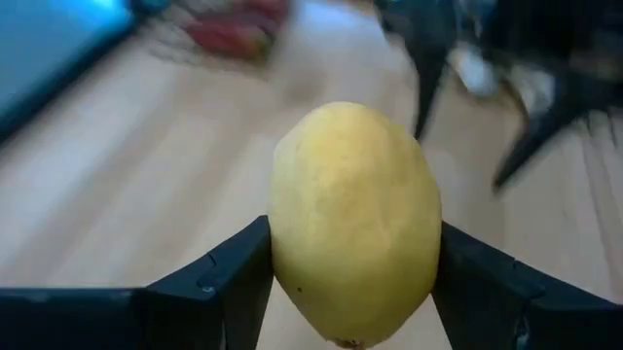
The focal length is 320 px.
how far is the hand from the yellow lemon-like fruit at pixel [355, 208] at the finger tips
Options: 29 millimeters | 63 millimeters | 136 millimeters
29 millimeters
